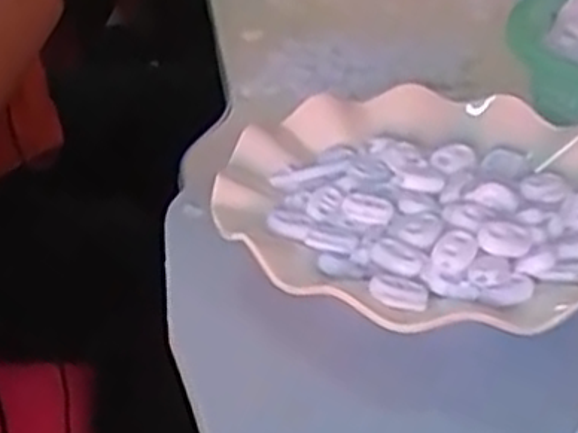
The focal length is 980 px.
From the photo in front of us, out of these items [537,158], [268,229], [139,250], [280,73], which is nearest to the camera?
[268,229]

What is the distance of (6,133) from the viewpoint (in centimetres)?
81.5

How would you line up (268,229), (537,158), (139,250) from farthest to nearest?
(139,250) → (537,158) → (268,229)

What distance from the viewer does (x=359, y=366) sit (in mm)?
361

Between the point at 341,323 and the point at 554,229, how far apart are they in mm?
103

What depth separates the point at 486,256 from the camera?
39.1 centimetres

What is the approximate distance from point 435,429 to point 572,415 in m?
0.049

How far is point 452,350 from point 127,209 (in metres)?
0.771

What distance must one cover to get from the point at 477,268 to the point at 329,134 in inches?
5.19

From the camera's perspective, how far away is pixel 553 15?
700 millimetres

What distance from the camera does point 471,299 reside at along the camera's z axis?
37.9cm

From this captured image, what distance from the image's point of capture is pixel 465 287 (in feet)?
1.247

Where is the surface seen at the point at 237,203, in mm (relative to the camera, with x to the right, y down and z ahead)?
(-22, -6, 429)

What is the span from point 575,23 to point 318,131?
255 millimetres

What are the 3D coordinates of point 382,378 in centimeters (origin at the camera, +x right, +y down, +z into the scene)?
(3.3, 5.8, 35.6)

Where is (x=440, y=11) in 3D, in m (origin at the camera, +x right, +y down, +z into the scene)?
(0.146, -0.200, 0.993)

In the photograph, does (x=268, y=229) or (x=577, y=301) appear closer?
(x=577, y=301)

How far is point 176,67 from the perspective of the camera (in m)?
1.029

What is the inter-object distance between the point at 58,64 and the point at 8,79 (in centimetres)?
33.7

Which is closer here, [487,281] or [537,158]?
[487,281]

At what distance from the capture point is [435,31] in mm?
1003

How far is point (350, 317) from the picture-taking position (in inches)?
14.51
